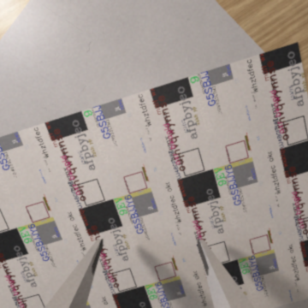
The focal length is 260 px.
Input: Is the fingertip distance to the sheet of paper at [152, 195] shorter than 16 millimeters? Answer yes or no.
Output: no
